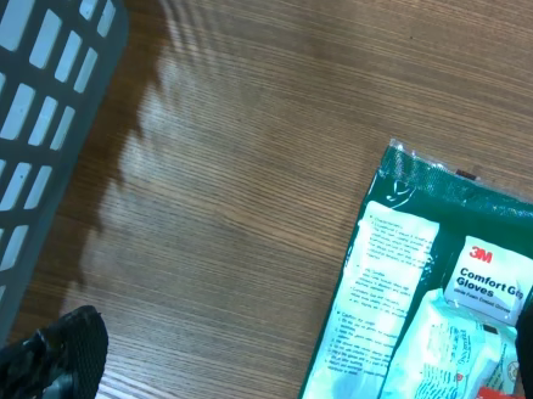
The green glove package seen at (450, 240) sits twenty centimetres from the gripper's fingertips.
